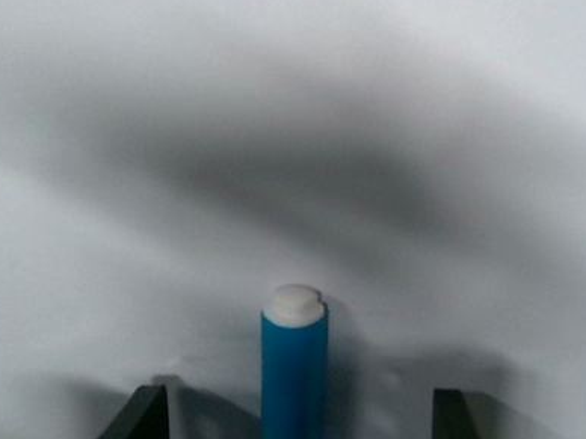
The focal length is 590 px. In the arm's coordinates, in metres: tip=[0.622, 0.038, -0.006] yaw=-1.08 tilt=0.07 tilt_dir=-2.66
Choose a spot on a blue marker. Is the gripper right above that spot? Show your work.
Blue marker: at (290, 426)
Spot straight below the gripper: (304, 414)
Error right in the image ≈ -0.002 m
Error up in the image ≈ 0.008 m, after correcting for the viewing angle (in raw pixels, the point is below the landing spot)
Image right, in the arm's axes = (cos(yaw), sin(yaw)) = (cos(-1.08), sin(-1.08)) = (0.471, -0.882)
Image up, in the arm's axes = (-sin(yaw), cos(yaw)) = (0.882, 0.471)
Move = error right · image right + error up · image up = -0.002 · (0.471, -0.882) + 0.008 · (0.882, 0.471) = (0.006, 0.006) m
New position = tip + move = (0.622, 0.038) + (0.006, 0.006) = (0.628, 0.044) m
Length of the move = √(0.006² + 0.006²) = 0.008 m
Lined up (within 0.02 m)? 0.008 < 0.02, so yes
